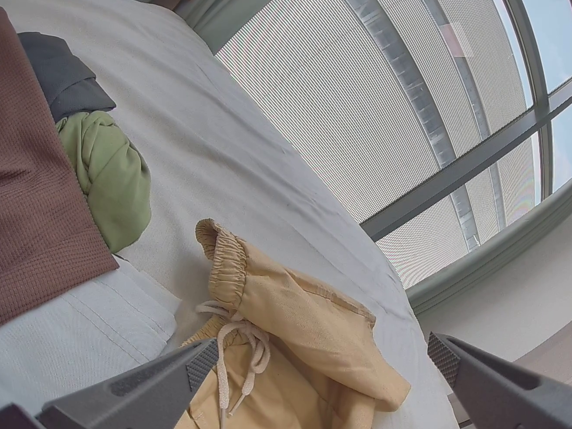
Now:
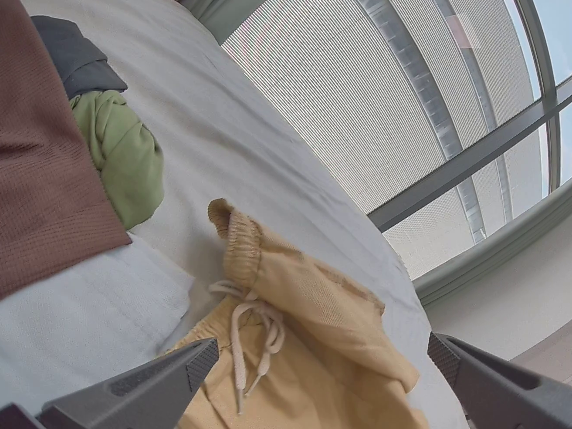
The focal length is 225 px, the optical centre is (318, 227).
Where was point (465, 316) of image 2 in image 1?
[460, 323]
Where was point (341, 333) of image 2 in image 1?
[325, 354]
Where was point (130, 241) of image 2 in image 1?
[116, 266]
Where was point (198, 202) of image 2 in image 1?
[186, 221]
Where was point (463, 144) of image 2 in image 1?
[456, 152]
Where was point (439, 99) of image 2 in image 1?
[433, 107]
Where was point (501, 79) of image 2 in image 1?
[494, 88]
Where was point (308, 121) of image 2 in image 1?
[302, 130]
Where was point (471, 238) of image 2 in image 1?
[464, 244]
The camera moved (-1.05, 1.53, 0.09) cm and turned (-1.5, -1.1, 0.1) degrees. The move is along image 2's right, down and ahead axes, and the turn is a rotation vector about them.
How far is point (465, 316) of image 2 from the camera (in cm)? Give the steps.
In image 1: (460, 323)
Lens distortion: too large to triangulate
Depth ≈ 166.3 cm
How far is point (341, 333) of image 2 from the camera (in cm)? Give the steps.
In image 1: (325, 354)
Lens distortion: too large to triangulate
Depth ≈ 19.3 cm
